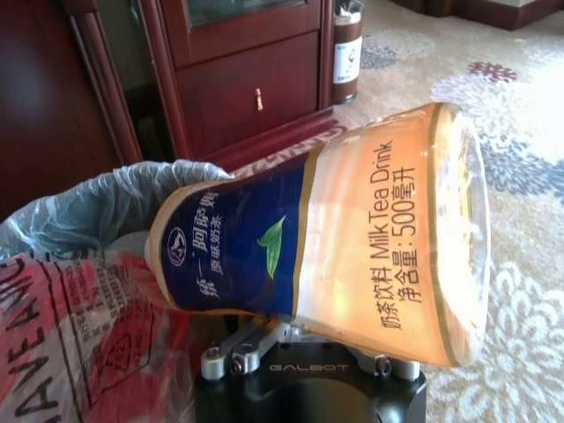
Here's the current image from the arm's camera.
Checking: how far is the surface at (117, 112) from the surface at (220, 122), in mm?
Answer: My estimate is 332 millimetres.
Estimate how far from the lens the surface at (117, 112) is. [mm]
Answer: I'd estimate 622 millimetres.
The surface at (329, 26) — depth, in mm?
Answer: Depth: 941 millimetres.
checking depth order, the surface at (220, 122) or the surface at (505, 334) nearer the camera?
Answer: The surface at (505, 334) is nearer the lens.
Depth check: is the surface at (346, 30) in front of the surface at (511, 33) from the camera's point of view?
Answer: Yes.
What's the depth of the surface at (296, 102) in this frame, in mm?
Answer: It's 1015 millimetres away.
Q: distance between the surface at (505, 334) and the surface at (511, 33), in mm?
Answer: ~1707 millimetres
